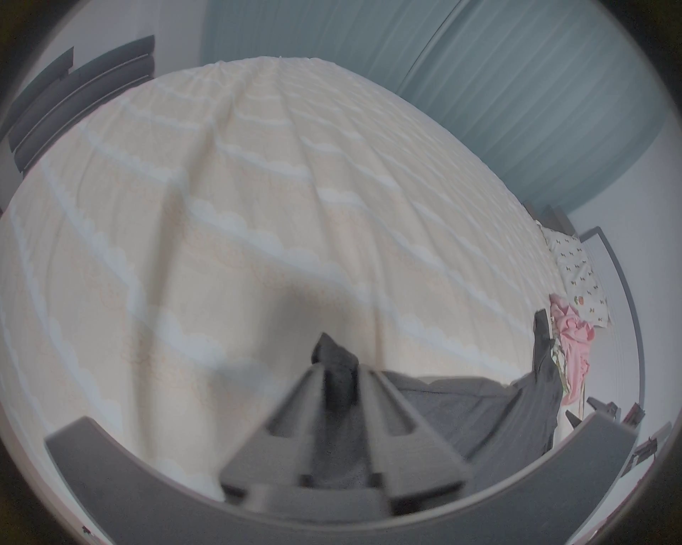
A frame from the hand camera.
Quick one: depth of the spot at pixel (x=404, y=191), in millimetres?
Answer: Approx. 212 millimetres.
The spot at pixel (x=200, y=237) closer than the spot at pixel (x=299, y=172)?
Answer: Yes.
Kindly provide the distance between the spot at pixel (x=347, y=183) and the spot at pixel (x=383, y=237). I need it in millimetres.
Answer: Approx. 66 millimetres.
